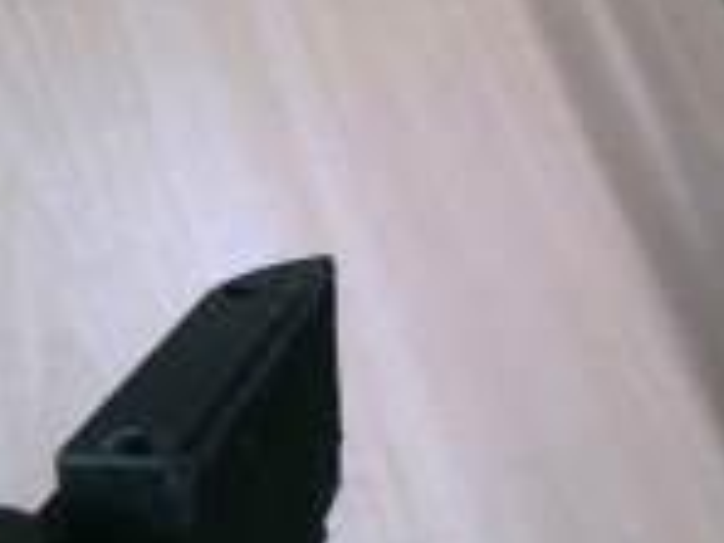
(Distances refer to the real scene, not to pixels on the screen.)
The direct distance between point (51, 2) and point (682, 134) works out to 0.167 meters.
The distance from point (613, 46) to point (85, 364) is 0.142 meters.
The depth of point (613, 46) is 0.243 meters.
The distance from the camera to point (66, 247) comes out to 0.269 meters.
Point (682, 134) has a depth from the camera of 0.232 meters.
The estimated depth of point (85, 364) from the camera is 0.259 meters.
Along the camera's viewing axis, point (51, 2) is 0.292 meters out.
